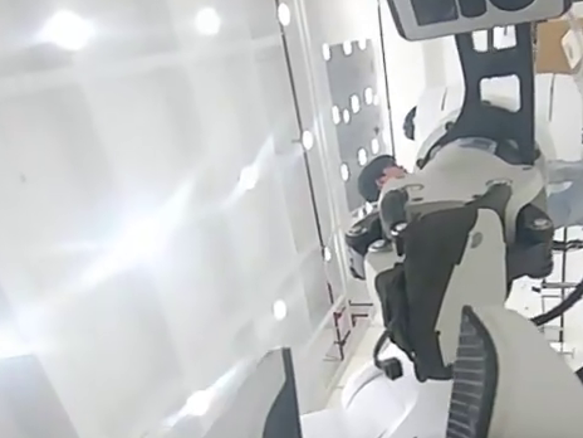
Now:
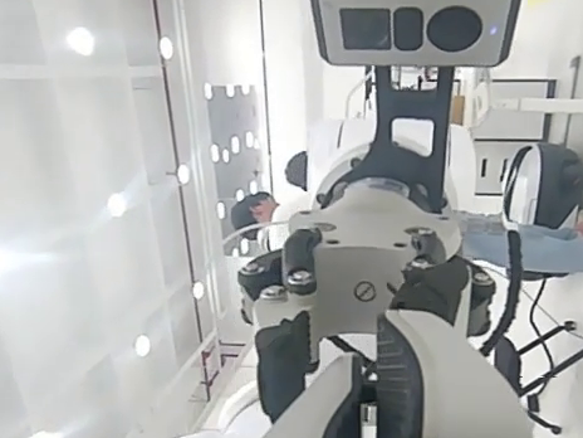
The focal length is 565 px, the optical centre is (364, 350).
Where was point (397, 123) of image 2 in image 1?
[484, 83]
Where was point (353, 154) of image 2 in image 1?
[448, 117]
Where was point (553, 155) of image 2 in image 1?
out of view
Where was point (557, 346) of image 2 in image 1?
out of view
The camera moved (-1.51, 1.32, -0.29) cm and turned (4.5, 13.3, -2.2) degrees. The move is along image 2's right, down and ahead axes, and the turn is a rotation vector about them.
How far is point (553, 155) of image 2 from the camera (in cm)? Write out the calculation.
Match in image 1: out of view, so can't triangulate
Depth by eye: about 272.9 cm
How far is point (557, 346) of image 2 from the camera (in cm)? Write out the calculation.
Match in image 1: out of view, so can't triangulate
Depth by eye: about 322.2 cm
